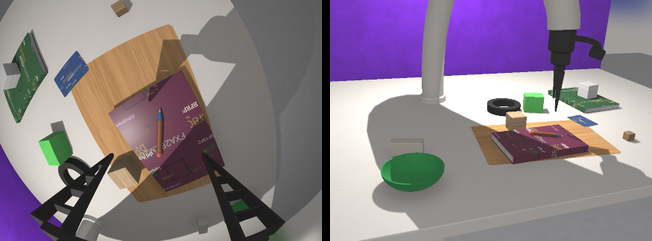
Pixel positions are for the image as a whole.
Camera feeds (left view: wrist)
true distance the book at (177, 132) to the card at (71, 73) ... 23.8 cm.
sensor-to-pen at (159, 135) distance ... 22.1 cm.
the point at (59, 134) camera distance ... 24.1 cm.
camera-to-book at (177, 132) distance ... 22.9 cm.
